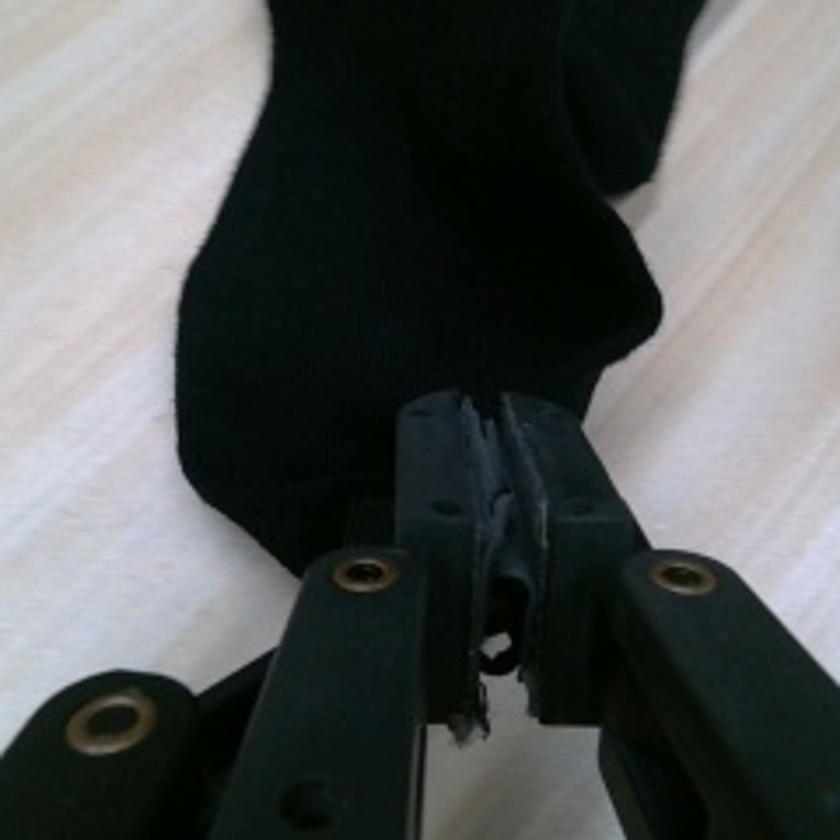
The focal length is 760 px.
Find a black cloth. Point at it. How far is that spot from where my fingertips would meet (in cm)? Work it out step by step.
Where the fingertips would meet: at (481, 470), depth: about 11.4 cm
Black cloth: at (418, 267), depth: about 12.2 cm
Ahead = object depth - fingertip depth = 12.2 - 11.4 = 0.8 cm
Right of the fingertips: about -0.9 cm
Down from the fingertips: about -3.2 cm
Total distance = sqrt(ahead^2 + right^2 + down^2) = sqrt(0.8^2 + (-0.9)^2 + (-3.2)^2) = 3.4 cm
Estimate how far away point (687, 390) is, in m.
0.13
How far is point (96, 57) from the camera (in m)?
0.15
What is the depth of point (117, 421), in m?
0.12
